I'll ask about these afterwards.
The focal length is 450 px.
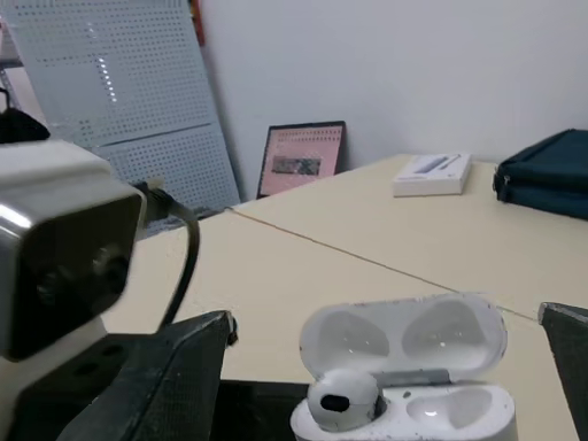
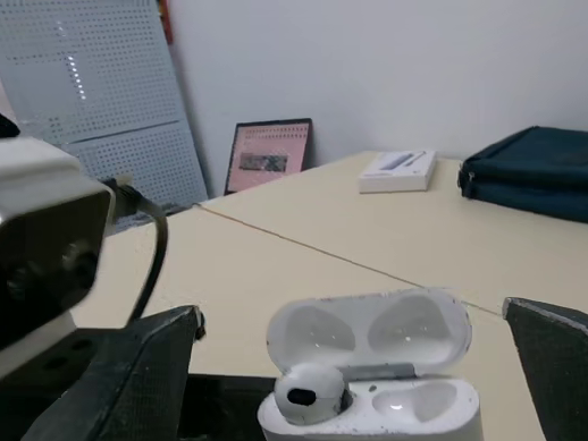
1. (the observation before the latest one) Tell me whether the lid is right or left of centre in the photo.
right
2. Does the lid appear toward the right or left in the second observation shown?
right
